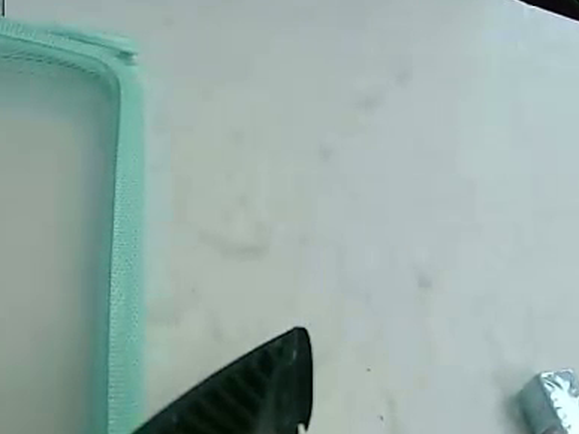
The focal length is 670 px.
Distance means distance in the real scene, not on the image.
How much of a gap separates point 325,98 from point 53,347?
6.26 inches

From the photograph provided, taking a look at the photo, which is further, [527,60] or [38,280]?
[527,60]

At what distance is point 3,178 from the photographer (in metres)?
0.243

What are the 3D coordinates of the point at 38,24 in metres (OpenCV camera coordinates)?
(-0.102, -0.079, 0.294)

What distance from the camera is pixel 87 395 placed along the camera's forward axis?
0.203m

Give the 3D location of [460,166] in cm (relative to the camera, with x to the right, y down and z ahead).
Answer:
(7.6, -2.3, 29.7)

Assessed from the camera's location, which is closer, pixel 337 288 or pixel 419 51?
pixel 337 288

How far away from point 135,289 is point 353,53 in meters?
0.169

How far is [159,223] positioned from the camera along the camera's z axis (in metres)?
0.245

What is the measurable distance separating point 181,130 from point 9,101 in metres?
0.063

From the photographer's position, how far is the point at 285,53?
0.320 metres

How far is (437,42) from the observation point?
353 mm

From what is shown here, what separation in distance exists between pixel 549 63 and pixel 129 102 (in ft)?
0.747

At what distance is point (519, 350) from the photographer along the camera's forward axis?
24.3cm

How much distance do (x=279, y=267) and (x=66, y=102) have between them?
0.347 feet

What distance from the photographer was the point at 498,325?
24.8 cm

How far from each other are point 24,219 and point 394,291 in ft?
0.426

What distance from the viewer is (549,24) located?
390 millimetres

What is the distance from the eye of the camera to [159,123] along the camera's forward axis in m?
0.275

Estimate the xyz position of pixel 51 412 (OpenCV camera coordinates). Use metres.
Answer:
(-0.067, 0.056, 0.198)

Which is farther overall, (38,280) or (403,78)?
(403,78)
